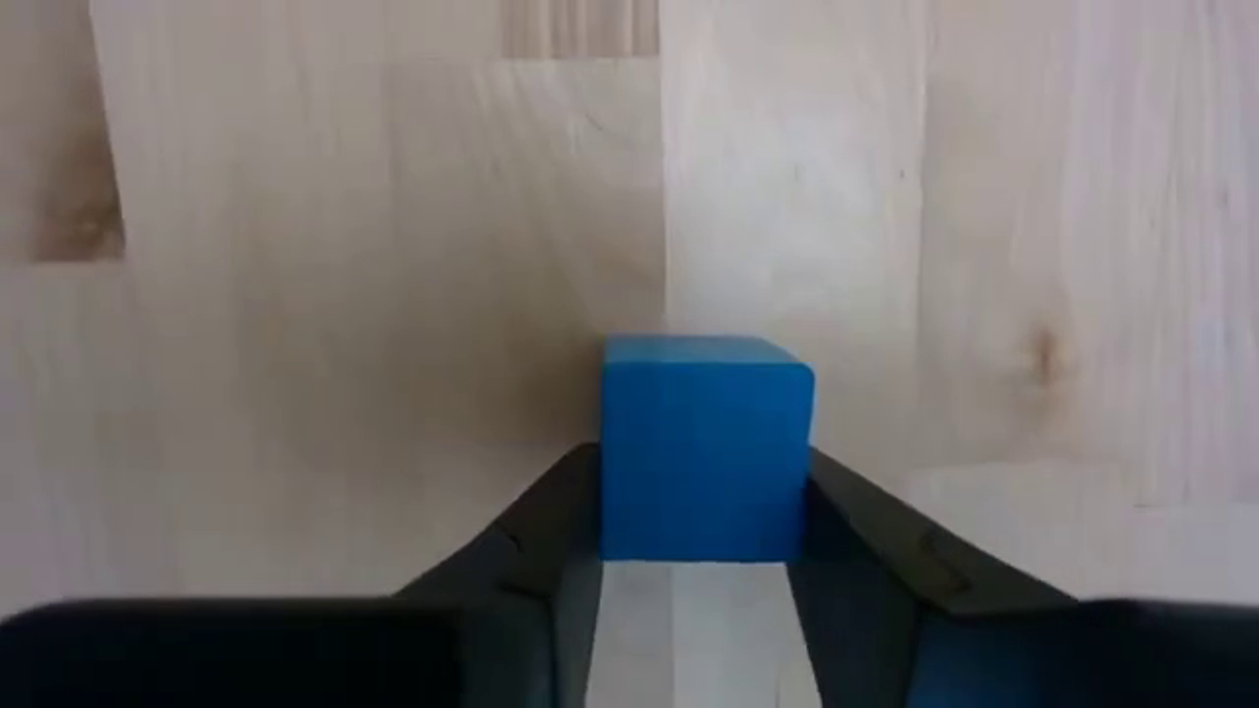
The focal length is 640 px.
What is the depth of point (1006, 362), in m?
0.117
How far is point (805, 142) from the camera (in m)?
0.109
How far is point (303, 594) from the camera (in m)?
0.116
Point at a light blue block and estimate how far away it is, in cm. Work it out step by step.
Location: (705, 394)
Endpoints: (603, 447), (808, 450)
Size in pixels = sqrt((808 - 603)^2 + (450 - 447)^2) = 205 px
True size: about 2.8 cm
Depth = focal length * true size / size in pixels = 640 * 2.8 / 205 = 8.7 cm
